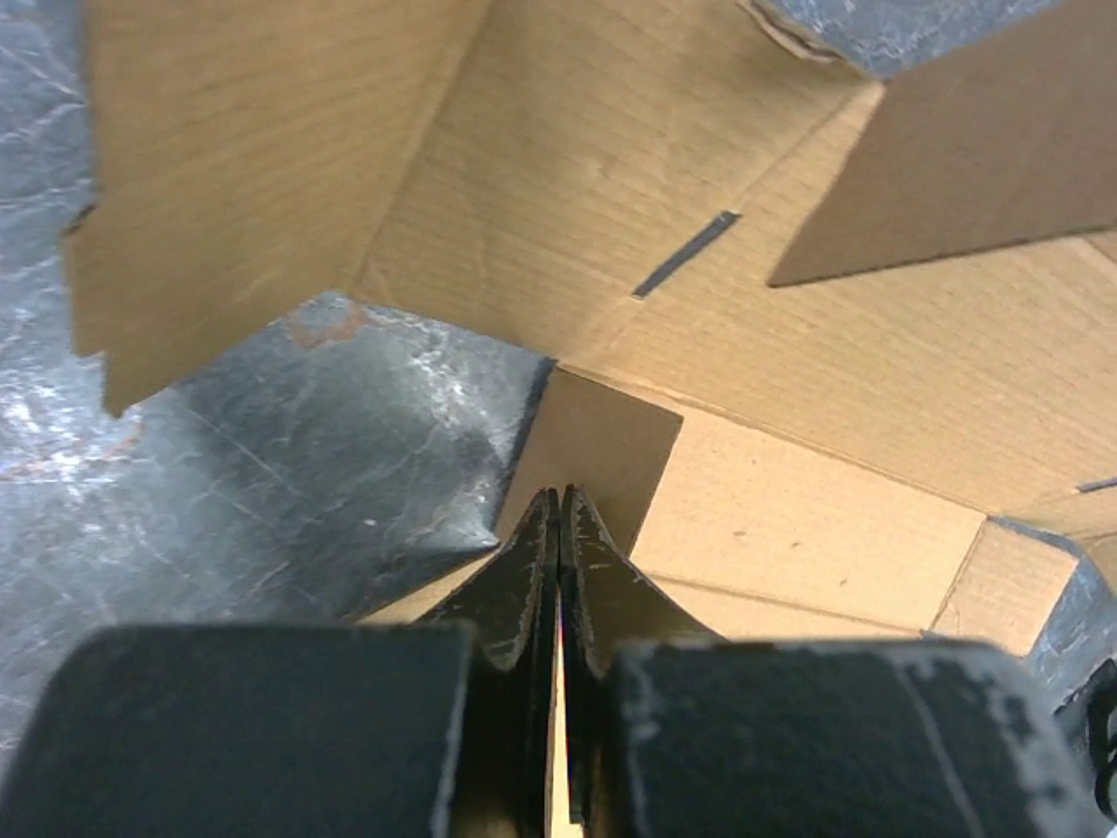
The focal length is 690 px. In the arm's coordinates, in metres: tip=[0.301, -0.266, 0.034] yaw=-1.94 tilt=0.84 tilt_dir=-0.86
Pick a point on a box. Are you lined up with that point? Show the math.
Box: at (583, 182)
Where the gripper would land, going straight down: (517, 487)
Offset right in the image ≈ -0.008 m (as if seen from straight overhead; perspective puts the point's pixel right of the landing spot)
Offset up in the image ≈ 0.065 m
Image right, in the arm's axes = (cos(yaw), sin(yaw)) = (cos(-1.94), sin(-1.94)) = (-0.361, -0.933)
Image up, in the arm's axes = (-sin(yaw), cos(yaw)) = (0.933, -0.361)
Move = offset right × image right + offset up × image up = -0.008 × (-0.361, -0.933) + 0.065 × (0.933, -0.361) = (0.064, -0.016) m
Target = tip + move = (0.301, -0.266) + (0.064, -0.016) = (0.365, -0.282) m
Distance to move = √(0.064² + (-0.016)²) = 0.066 m
Lined up (within 0.02 m)? 0.066 ≥ 0.02, so no
